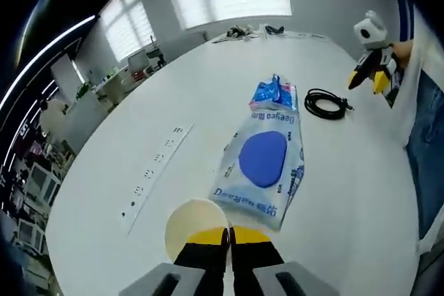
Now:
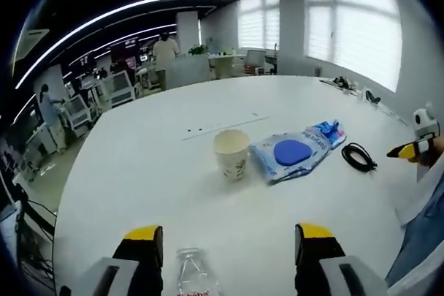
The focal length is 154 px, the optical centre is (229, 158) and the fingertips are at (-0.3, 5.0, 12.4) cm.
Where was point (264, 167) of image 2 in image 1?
[255, 211]
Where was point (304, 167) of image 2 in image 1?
[295, 166]
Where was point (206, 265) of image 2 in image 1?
out of view
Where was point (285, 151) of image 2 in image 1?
[258, 164]
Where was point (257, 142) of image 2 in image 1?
[216, 179]
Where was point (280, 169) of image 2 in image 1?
[274, 195]
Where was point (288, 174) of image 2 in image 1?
[289, 194]
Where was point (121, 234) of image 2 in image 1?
out of view
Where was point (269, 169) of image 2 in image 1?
[263, 207]
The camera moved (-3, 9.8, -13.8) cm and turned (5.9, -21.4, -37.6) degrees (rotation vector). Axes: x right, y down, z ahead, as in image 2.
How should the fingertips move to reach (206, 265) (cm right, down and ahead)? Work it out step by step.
Match in image 1: out of view, so can't triangulate
Depth by eye ≈ 18.1 cm
Right of the camera ≈ -3.3 cm
Down from the camera ≈ 15.4 cm
Offset = (right, down, depth) - fingertips = (-3.3, 15.4, 18.1) - (-0.3, 5.0, 12.4) = (-3.0, 10.4, 5.7) cm
Is that point where the fingertips would close? no
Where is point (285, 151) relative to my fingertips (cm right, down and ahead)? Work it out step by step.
Match in image 1: (258, 164)
Lens distortion: small
Without the rotation = (258, 164) rotated by (-5.9, 21.4, 37.6) degrees = (304, 221)
Shift in y = 221 - 151 = 70 px
Pixels from centre = 221 - 158 = 63 px
Depth = (focal length · move down - pixels from centre · move ahead) / shift = (154 · 9.8 - 63 · (-13.8)) / 70 = (1509.2 - (-869.4)) / 70 = 2378.6 / 70 = 34.0 cm
Right of the camera ≈ 13.0 cm
Down from the camera ≈ -1.6 cm
Offset = (right, down, depth) - fingertips = (13.0, -1.6, 34.0) - (-0.3, 5.0, 12.4) = (13.3, -6.6, 21.6) cm
Is that point where the fingertips would close? no
